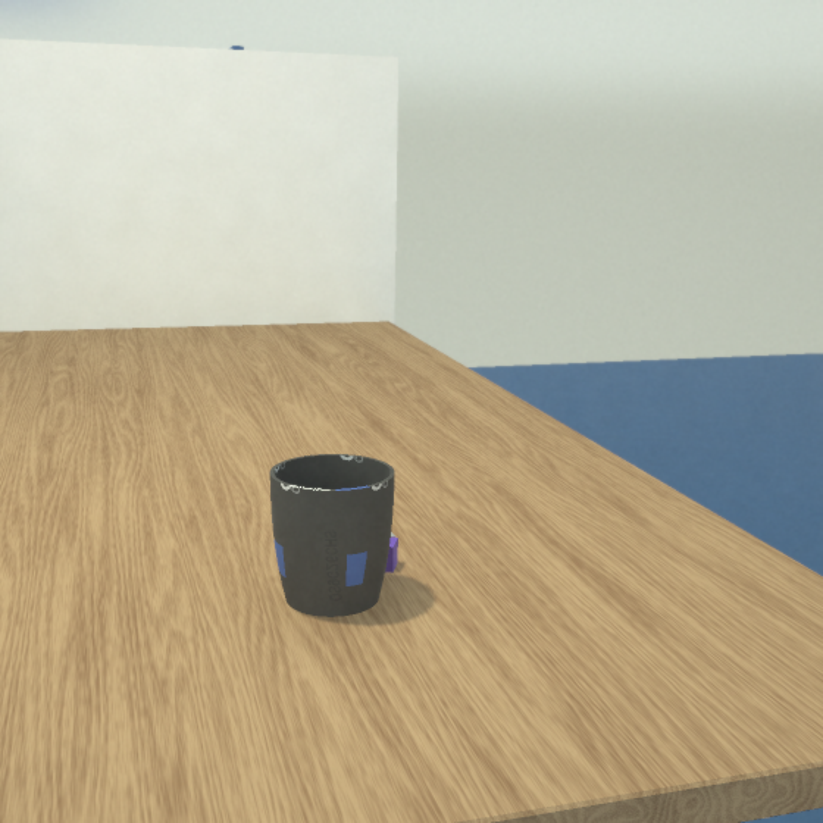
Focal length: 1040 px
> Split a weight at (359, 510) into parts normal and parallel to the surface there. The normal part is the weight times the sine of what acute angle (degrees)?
2 degrees
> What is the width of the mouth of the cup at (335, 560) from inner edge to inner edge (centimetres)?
8.4 cm
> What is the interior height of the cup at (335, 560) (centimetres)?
9.3 cm
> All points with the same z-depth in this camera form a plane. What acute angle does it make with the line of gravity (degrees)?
14 degrees
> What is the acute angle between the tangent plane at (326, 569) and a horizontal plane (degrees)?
83 degrees
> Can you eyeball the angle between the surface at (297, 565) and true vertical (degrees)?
8 degrees
